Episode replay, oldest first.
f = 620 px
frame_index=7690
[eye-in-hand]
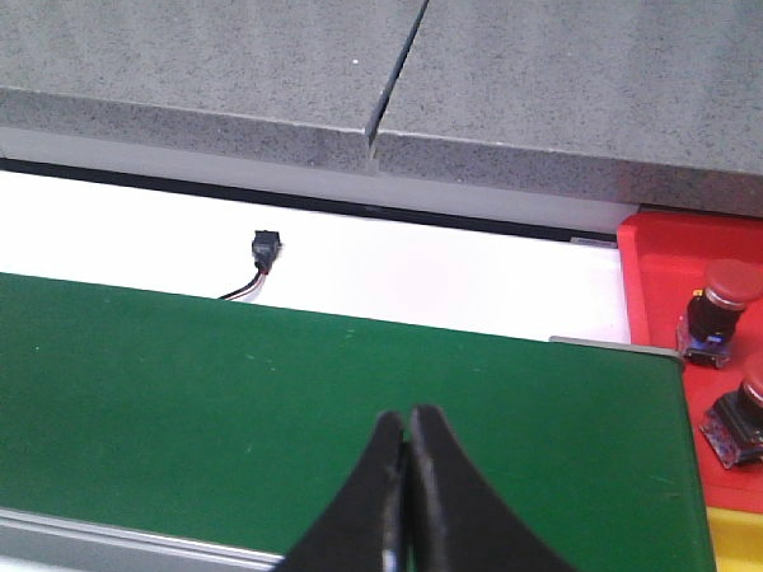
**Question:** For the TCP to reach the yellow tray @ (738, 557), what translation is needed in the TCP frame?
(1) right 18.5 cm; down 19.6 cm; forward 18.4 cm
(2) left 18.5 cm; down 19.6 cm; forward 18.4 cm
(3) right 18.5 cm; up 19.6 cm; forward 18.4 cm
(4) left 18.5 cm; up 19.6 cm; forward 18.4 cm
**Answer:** 1

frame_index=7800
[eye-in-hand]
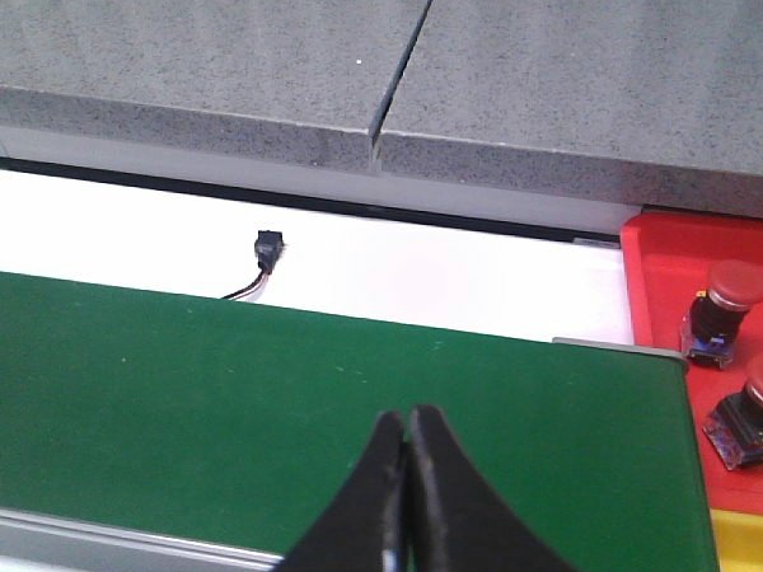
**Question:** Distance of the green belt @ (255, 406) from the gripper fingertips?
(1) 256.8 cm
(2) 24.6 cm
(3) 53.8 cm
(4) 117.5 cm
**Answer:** 2

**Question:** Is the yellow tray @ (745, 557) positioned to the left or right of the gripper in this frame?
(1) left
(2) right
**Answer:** 2

